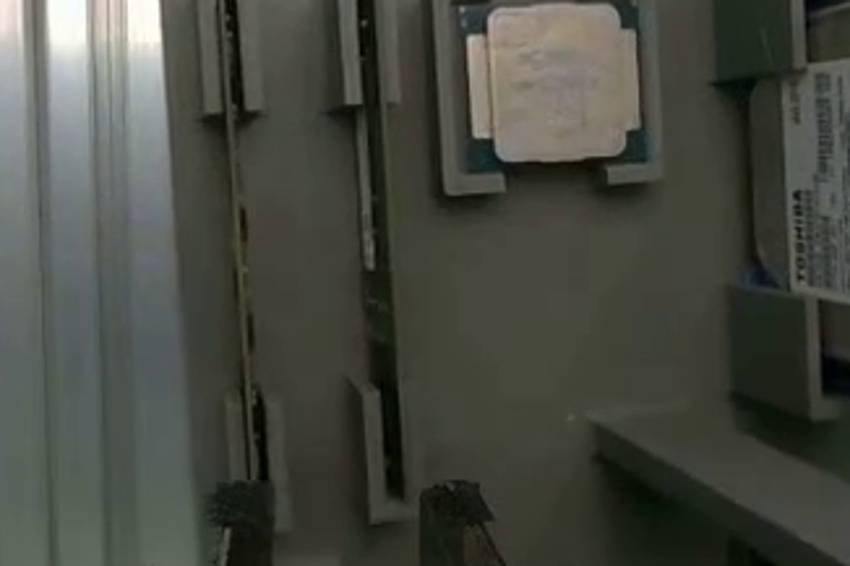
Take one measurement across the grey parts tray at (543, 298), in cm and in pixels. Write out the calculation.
Real size: about 16.5 cm
Edges: (184, 281), (744, 264)
Size in the image = sqrt((744 - 184)^2 + (281 - 264)^2) = 560 px
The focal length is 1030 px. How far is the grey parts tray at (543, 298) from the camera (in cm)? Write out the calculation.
Depth = focal length * real size / size in the image = 1030 * 16.5 / 560 = 30.3 cm
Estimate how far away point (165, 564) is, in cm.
29.1
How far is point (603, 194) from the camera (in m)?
0.30
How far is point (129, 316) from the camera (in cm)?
28.9
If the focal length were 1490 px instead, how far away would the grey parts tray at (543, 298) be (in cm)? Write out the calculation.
Depth = focal length * real size / size in the image = 1490 * 16.5 / 560 = 43.9 cm
